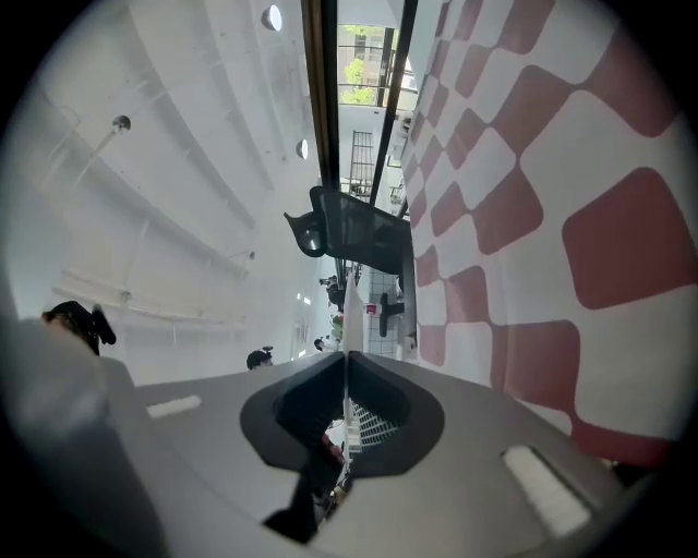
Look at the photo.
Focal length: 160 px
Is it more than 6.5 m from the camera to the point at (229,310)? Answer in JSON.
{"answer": false}

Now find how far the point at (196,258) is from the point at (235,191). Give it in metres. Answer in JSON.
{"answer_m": 1.81}

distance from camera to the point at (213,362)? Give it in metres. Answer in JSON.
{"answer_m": 2.60}

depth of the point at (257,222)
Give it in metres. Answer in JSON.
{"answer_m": 4.06}

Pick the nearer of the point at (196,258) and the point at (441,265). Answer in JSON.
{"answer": "point at (441,265)"}

